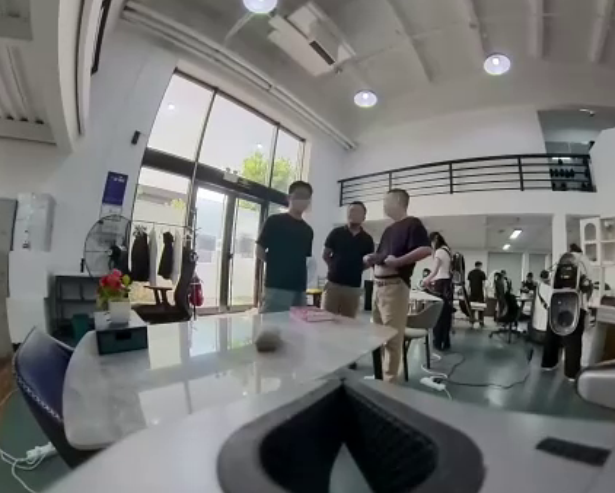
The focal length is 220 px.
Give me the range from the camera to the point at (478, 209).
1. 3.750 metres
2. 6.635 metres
1.

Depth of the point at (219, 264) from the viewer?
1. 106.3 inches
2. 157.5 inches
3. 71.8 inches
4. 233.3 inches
2.

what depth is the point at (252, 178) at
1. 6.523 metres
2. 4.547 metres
2.

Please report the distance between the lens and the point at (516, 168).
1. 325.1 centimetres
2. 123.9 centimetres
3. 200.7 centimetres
1.

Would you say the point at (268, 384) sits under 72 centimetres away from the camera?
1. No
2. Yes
2.

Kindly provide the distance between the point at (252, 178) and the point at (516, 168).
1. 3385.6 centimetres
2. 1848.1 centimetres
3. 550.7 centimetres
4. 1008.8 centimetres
3.

